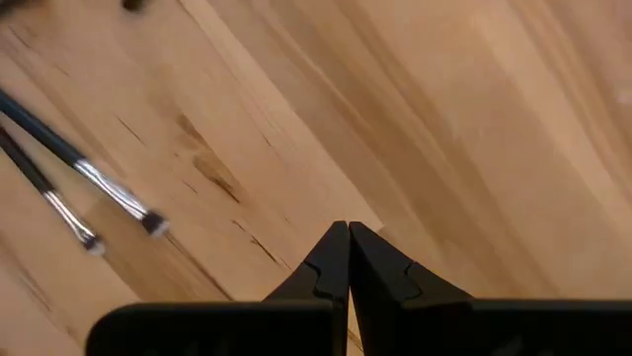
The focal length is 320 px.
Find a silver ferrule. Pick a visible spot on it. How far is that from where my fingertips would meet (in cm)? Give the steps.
Where the fingertips would meet: pixel (353, 233), depth ≈ 10.9 cm
Silver ferrule: pixel (113, 189), depth ≈ 16.3 cm
Ahead = object depth − fingertip depth = 16.3 − 10.9 = 5.4 cm
Right of the fingertips ≈ -11.8 cm
Down from the fingertips ≈ -1.3 cm
Straight-line distance = √(ahead² + right² + down²) = √(5.4² + (-11.8)² + (-1.3)²) = 13.0 cm
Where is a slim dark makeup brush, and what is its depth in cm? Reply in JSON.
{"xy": [154, 222], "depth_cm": 16.5}
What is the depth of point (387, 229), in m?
0.161
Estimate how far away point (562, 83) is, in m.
0.144
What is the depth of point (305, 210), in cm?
16.2
